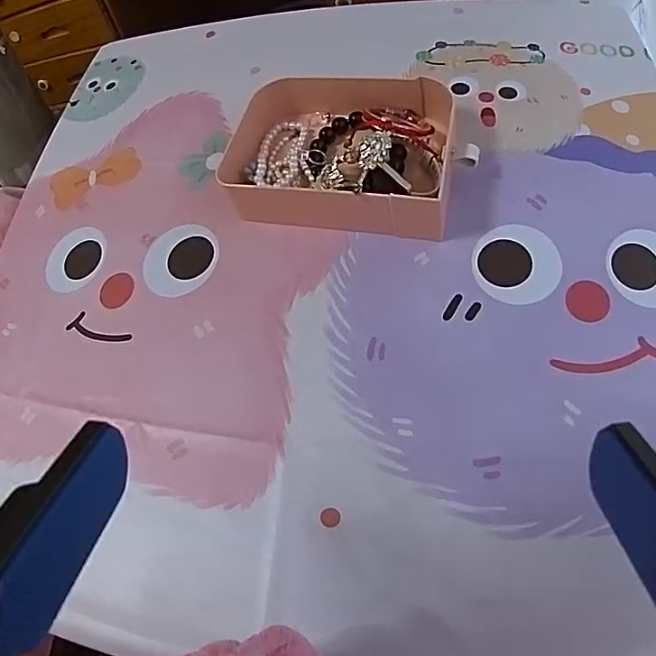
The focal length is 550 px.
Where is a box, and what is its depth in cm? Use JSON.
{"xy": [403, 216], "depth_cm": 39.3}
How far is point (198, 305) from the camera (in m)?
0.412
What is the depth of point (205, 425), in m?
0.360
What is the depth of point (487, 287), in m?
0.386
